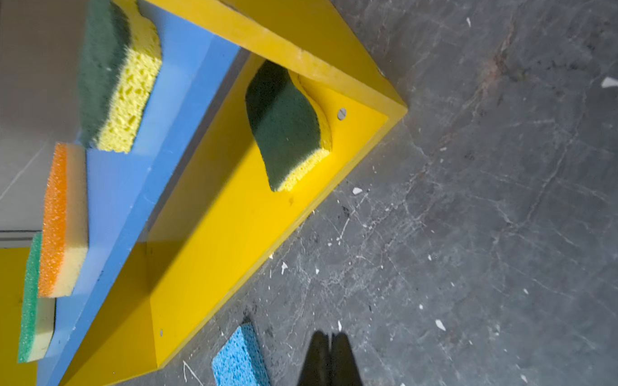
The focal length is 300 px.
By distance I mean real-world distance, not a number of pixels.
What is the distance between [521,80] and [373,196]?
119 millimetres

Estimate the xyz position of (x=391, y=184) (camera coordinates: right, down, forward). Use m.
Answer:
(0.061, -0.006, 0.220)

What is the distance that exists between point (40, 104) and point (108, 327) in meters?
0.346

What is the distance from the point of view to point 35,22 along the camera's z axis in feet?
1.364

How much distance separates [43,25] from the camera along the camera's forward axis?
0.420 m

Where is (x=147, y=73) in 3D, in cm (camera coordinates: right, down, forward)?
(-8.5, -6.0, 16.6)

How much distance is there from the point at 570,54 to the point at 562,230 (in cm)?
8.6

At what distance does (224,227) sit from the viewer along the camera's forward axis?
0.367 metres

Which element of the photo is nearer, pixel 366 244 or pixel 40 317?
pixel 366 244

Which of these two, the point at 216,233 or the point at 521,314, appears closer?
the point at 521,314

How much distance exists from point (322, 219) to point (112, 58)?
0.589ft

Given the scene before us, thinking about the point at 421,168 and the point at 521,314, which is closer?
the point at 521,314

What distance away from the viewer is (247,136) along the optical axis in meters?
0.343

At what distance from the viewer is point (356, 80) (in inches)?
6.66

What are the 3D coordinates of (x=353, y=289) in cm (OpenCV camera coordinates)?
(3.6, 7.0, 24.1)

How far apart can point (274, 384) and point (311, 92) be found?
260 mm

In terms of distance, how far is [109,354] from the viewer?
0.459 m

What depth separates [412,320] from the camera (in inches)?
8.00

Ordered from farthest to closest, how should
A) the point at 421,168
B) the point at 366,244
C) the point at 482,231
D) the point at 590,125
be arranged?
the point at 366,244, the point at 421,168, the point at 482,231, the point at 590,125

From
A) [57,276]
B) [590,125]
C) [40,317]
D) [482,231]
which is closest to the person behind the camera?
[590,125]

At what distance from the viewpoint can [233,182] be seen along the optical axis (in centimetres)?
35.8

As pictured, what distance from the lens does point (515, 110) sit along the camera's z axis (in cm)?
16.3
